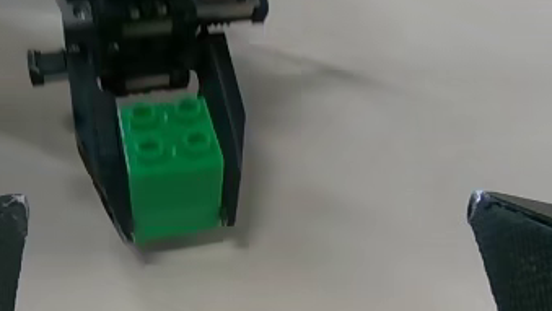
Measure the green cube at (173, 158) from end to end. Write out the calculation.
True span: about 4.6 cm
Edge pixels: (166, 102), (183, 235)
Apparent span = sqrt((183 - 166)^2 + (235 - 102)^2) = 134 px
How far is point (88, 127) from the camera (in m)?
0.217
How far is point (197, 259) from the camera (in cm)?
22.7
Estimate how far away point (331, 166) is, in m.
0.255
